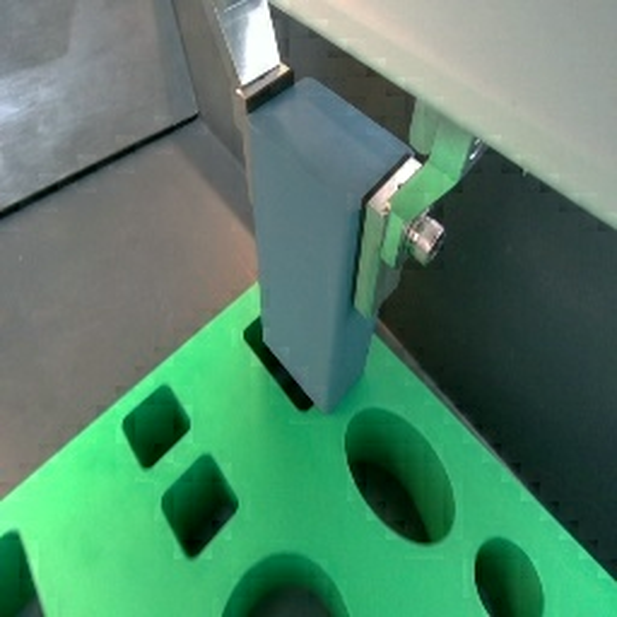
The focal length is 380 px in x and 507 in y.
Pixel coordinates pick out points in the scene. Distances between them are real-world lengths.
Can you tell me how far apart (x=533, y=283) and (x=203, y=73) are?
1.092ft

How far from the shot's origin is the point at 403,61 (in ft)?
0.249

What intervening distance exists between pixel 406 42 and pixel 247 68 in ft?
0.222

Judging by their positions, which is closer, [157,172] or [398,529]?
[398,529]

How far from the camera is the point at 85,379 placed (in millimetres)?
255

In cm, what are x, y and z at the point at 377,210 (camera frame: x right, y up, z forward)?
(2.2, 2.1, 10.9)

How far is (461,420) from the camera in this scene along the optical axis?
0.780ft

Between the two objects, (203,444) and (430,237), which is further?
(203,444)

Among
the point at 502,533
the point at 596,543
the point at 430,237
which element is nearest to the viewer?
the point at 430,237

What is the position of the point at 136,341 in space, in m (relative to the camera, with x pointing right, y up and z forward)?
(-0.119, -0.018, 0.270)

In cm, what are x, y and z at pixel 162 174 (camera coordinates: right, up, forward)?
(-13.5, 9.7, 36.4)

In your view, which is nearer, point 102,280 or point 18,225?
point 102,280

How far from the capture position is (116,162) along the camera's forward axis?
375 mm

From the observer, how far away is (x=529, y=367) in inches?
8.03

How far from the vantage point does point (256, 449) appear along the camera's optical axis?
0.585 feet

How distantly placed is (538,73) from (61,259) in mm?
344

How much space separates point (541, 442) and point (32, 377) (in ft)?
1.056

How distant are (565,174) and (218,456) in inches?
6.18

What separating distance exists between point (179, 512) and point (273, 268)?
0.104 meters

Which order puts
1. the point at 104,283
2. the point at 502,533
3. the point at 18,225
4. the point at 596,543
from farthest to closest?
1. the point at 18,225
2. the point at 104,283
3. the point at 596,543
4. the point at 502,533

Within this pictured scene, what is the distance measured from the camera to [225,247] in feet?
1.034

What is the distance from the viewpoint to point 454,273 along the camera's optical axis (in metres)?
0.226

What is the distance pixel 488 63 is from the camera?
6.6cm
